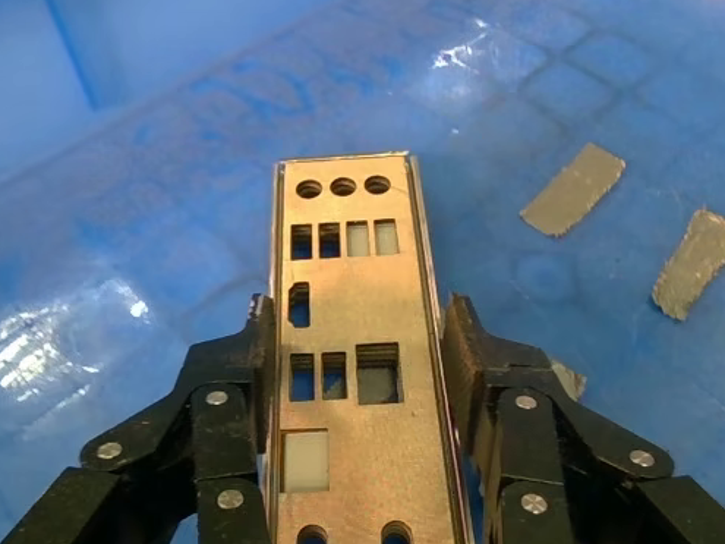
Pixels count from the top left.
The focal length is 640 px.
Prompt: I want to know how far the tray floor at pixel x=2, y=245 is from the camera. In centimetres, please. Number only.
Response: 19.3

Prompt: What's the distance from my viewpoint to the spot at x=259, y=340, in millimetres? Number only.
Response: 142

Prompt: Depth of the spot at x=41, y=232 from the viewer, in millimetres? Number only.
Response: 196

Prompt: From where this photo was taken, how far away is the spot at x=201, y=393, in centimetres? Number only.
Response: 11.7

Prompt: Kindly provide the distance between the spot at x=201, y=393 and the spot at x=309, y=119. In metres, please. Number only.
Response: 0.133

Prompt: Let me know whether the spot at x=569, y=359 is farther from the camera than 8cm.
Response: yes

